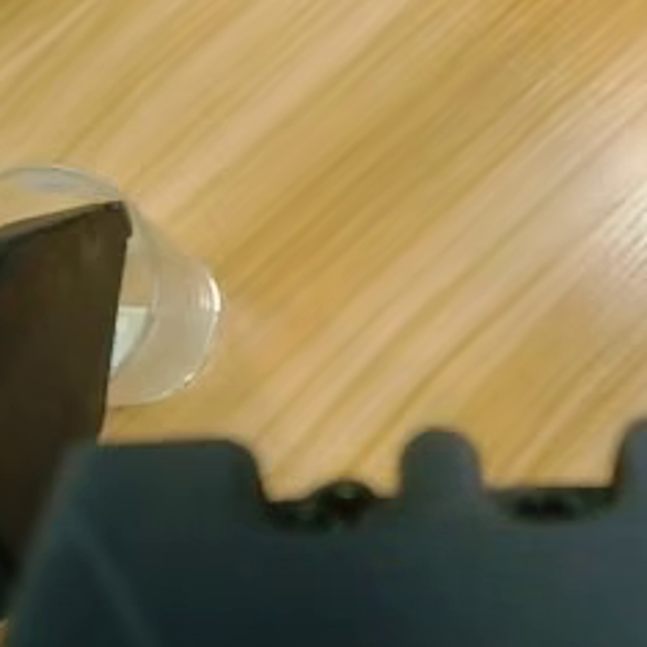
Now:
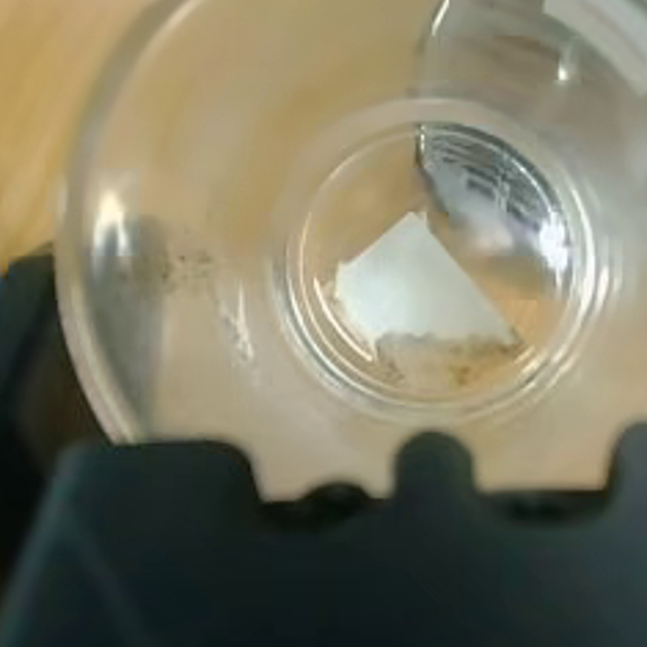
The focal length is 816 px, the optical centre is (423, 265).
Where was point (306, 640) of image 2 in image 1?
on the gripper
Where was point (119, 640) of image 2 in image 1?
on the gripper
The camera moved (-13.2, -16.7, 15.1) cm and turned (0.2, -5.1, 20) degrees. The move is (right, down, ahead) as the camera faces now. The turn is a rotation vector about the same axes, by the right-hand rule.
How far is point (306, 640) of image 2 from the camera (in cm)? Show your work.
Match in image 1: it moves with the camera, so can't triangulate
Depth ≈ 4.7 cm
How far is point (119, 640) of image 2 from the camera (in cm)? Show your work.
Match in image 1: it moves with the camera, so can't triangulate
Depth ≈ 4.8 cm
